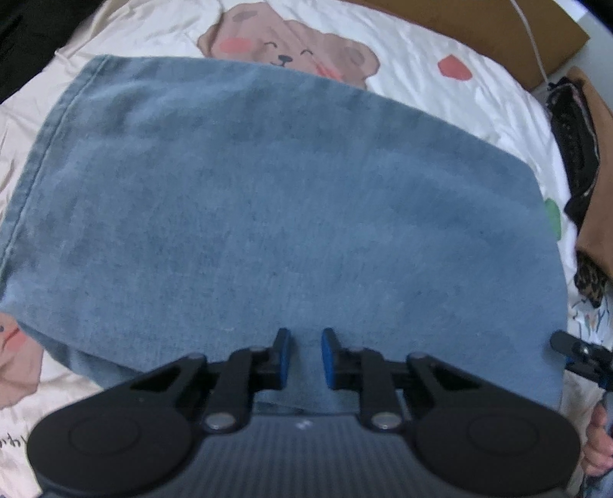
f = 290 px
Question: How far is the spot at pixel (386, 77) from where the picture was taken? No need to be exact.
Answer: It's 10 inches away.

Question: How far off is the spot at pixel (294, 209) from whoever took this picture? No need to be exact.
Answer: Maybe 7 inches.

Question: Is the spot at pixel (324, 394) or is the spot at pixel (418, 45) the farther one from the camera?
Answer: The spot at pixel (418, 45) is the farther one.

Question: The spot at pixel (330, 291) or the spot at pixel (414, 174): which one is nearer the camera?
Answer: Pretty sure it's the spot at pixel (330, 291).

